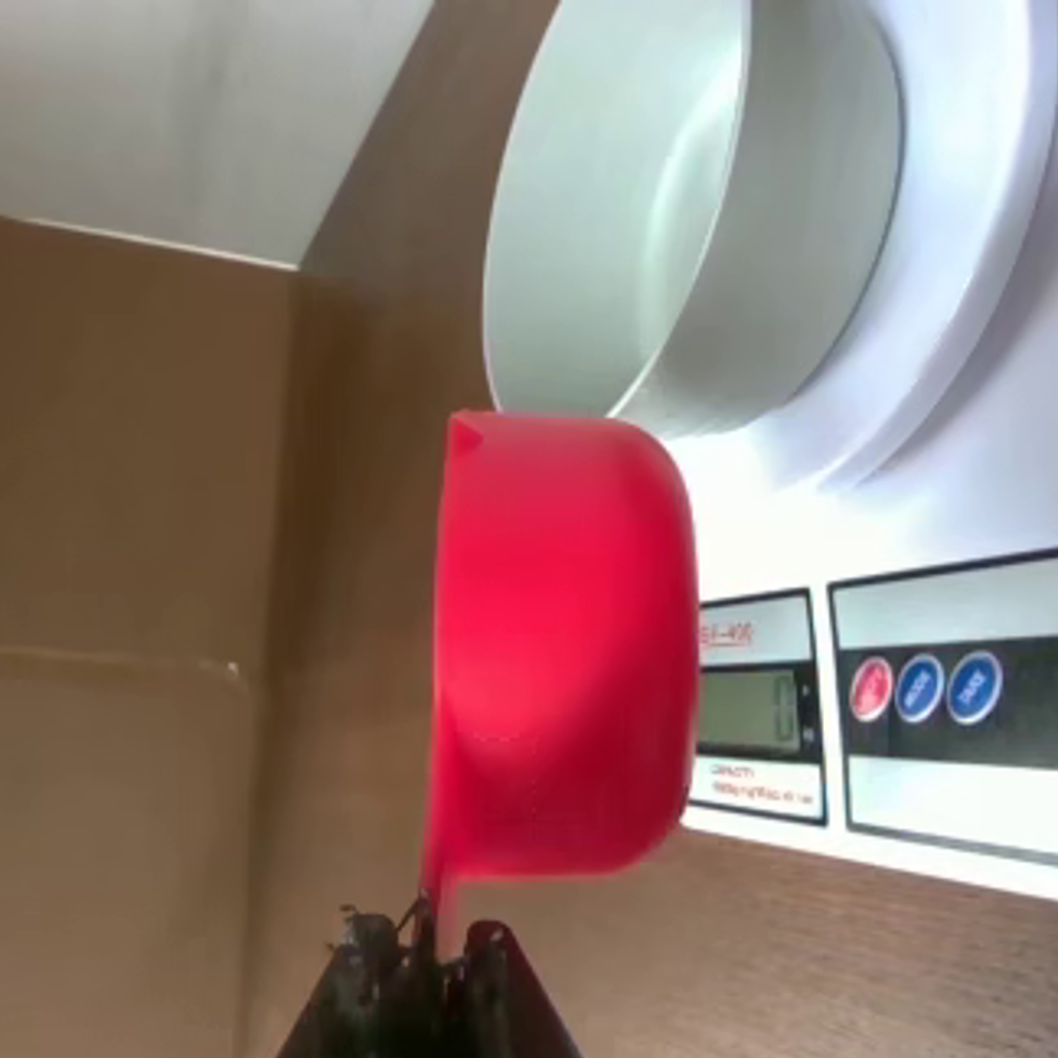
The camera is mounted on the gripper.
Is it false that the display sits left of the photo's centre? Yes
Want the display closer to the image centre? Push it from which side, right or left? Right
